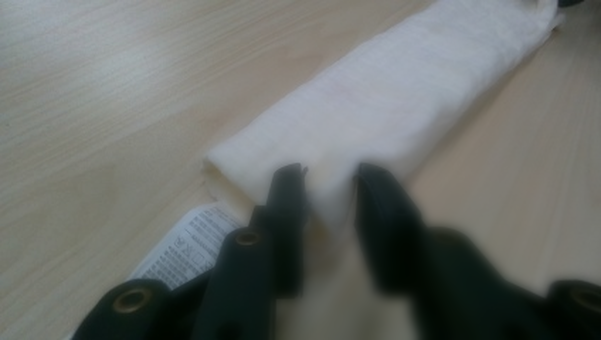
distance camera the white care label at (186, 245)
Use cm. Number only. 12.3
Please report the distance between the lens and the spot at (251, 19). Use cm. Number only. 21.2
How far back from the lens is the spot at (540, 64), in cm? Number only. 22.0
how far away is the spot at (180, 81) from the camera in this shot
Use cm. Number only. 17.2
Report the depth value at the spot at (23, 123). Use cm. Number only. 14.6
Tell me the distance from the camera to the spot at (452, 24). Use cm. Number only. 20.9
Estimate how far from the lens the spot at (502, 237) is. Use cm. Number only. 14.1
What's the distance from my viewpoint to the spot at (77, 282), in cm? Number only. 11.2
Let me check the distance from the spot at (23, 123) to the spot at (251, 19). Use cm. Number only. 14.4
